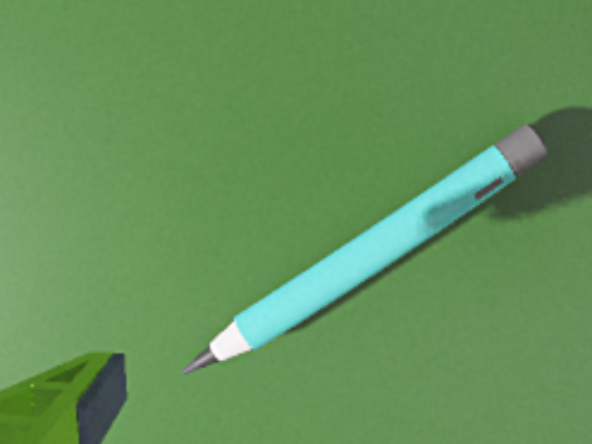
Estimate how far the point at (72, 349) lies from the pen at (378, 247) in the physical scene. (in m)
0.086 m
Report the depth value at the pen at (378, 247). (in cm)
I'd say 17.7 cm.
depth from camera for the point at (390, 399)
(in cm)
It's 19.5 cm away.
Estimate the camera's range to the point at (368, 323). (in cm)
Roughly 19.1 cm from the viewpoint.
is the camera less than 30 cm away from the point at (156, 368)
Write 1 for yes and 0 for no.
1
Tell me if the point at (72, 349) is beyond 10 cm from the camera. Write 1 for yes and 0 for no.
1
